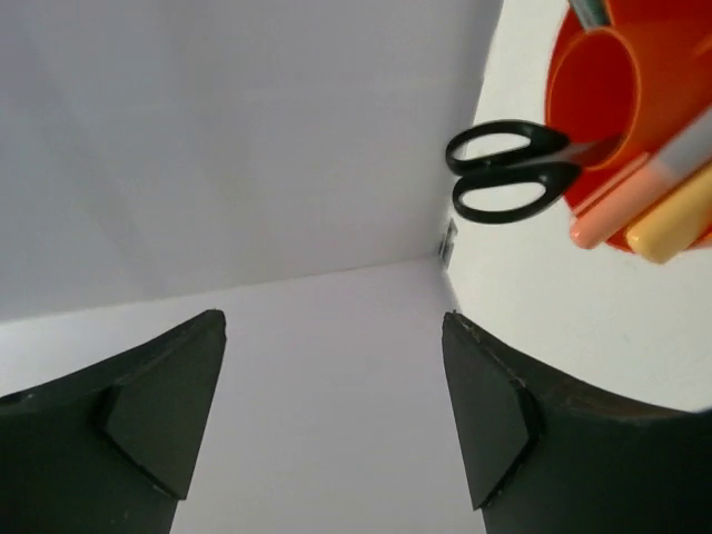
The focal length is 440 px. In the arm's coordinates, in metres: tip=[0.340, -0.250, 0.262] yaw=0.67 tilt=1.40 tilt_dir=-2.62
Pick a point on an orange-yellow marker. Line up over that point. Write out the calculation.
Orange-yellow marker: pixel (673, 217)
Where the gripper would land: right of the image
Gap right in the image: about -0.019 m
Gap up in the image: about 0.013 m
Image right, in the arm's axes = (cos(yaw), sin(yaw)) = (cos(0.67), sin(0.67)) = (0.784, 0.621)
Image up, in the arm's axes = (-sin(yaw), cos(yaw)) = (-0.621, 0.784)
Move = gap right * image right + gap up * image up = -0.019 * (0.784, 0.621) + 0.013 * (-0.621, 0.784) = (-0.023, -0.002) m
Goal = tip + move = (0.340, -0.250) + (-0.023, -0.002) = (0.317, -0.252) m
Distance to move = sqrt((-0.023)^2 + (-0.002)^2) = 0.023 m
Lined up to begin with (within 0.02 m)? 0.023 >= 0.02, so no
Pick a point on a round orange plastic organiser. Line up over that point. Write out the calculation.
Round orange plastic organiser: pixel (668, 78)
Where the gripper would land: right of the image
Gap right in the image: about -0.051 m
Gap up in the image: about 0.055 m
Image right, in the arm's axes = (cos(yaw), sin(yaw)) = (cos(0.67), sin(0.67)) = (0.784, 0.621)
Image up, in the arm's axes = (-sin(yaw), cos(yaw)) = (-0.621, 0.784)
Move = gap right * image right + gap up * image up = -0.051 * (0.784, 0.621) + 0.055 * (-0.621, 0.784) = (-0.074, 0.011) m
Goal = tip + move = (0.340, -0.250) + (-0.074, 0.011) = (0.266, -0.239) m
Distance to move = sqrt((-0.074)^2 + 0.011^2) = 0.075 m
Lined up to begin with (within 0.02 m)? 0.075 >= 0.02, so no
